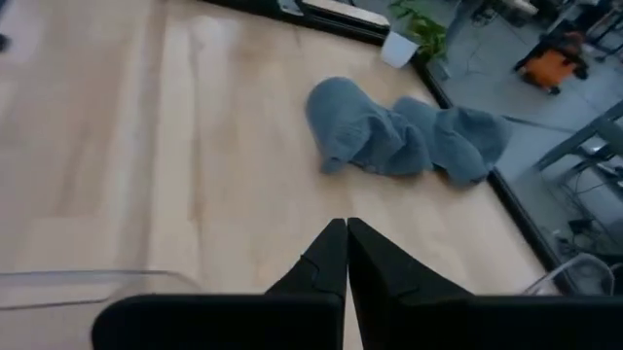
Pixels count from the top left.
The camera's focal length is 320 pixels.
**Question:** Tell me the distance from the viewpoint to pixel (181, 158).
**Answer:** 36.1 centimeters.

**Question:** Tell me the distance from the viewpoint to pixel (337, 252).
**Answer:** 7.7 centimeters.

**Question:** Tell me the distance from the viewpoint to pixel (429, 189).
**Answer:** 49.2 centimeters.

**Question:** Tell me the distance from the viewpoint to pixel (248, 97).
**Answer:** 46.6 centimeters.

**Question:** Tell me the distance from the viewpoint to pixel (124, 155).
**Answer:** 33.6 centimeters.

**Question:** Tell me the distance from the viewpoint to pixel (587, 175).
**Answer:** 274.5 centimeters.

